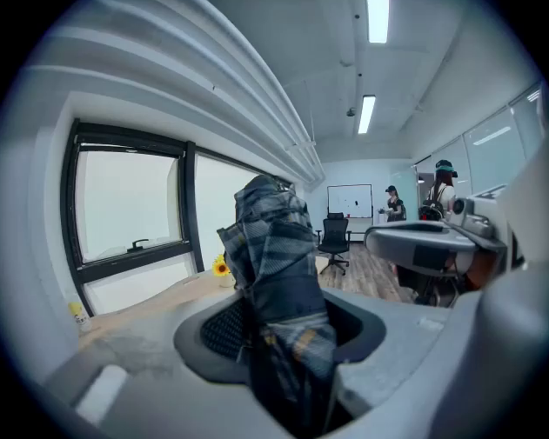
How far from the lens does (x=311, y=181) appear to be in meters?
3.410

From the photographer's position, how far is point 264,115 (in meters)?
0.911

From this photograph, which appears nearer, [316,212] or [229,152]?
[229,152]

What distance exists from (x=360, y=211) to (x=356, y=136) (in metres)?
1.971

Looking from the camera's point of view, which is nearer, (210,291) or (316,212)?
(210,291)

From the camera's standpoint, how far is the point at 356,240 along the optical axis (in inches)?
121.02

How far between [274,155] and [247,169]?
16.73 inches

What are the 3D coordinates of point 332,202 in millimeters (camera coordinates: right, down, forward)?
(1472, -419, 3144)

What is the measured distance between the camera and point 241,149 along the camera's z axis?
1164 mm

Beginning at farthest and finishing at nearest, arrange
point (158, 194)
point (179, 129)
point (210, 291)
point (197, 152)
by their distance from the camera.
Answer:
1. point (197, 152)
2. point (158, 194)
3. point (179, 129)
4. point (210, 291)

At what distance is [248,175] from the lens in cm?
174.0

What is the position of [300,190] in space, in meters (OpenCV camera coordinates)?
(0.594, -0.655, 2.918)

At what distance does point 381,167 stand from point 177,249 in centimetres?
411.1

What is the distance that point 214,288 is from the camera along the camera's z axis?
0.632m

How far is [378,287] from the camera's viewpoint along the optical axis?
1.387 m

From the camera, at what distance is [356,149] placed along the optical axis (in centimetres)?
282.4

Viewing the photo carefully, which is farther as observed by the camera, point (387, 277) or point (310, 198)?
point (310, 198)

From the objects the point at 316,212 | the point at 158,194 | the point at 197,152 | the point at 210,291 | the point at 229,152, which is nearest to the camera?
the point at 210,291

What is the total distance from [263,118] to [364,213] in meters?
3.034

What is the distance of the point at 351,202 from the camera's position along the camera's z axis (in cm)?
292.8

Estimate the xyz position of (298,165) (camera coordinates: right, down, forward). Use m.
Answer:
(0.450, -1.000, 2.308)

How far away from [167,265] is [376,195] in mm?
3967

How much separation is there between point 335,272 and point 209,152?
2384mm
